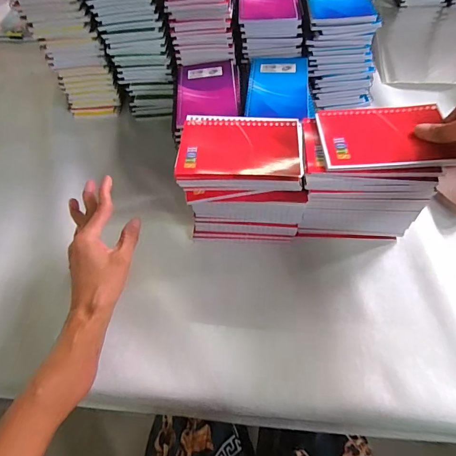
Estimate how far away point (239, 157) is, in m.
0.393
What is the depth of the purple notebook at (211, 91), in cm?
50.3
